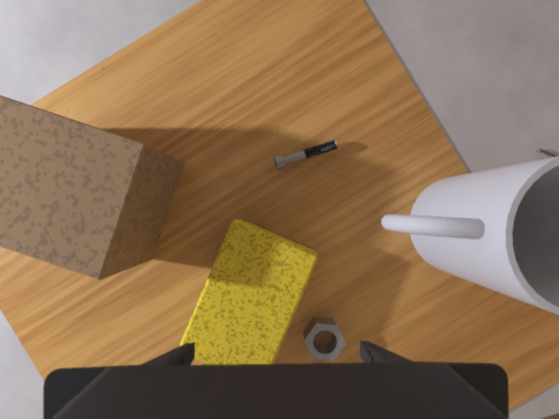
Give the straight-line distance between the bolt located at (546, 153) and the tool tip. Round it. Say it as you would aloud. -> ten inches
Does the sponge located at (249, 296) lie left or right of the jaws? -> left
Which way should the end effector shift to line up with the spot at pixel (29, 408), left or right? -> left
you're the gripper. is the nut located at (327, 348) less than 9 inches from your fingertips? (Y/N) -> Y
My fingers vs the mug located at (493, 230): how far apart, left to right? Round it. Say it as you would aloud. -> right four inches
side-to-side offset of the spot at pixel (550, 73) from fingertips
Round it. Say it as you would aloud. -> right eight inches
